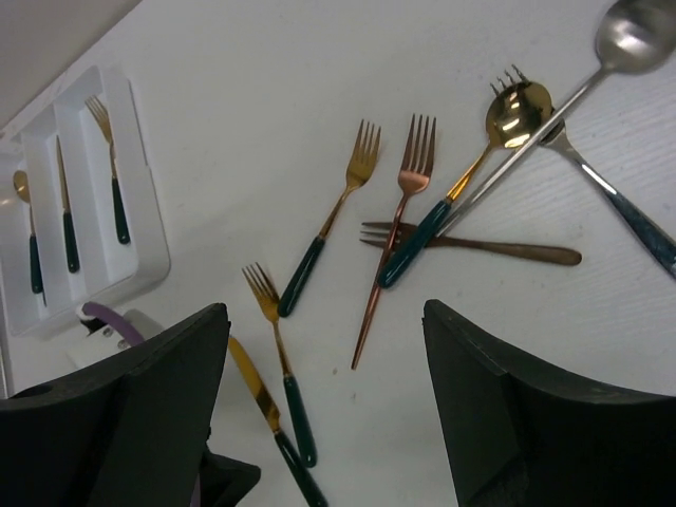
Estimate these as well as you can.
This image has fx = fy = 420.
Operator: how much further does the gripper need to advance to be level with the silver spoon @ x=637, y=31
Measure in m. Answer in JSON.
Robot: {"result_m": 0.195}
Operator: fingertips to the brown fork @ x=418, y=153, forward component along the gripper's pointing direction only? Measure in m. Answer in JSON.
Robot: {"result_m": 0.200}
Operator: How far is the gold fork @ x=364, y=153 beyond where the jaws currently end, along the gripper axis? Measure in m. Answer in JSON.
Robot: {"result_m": 0.219}
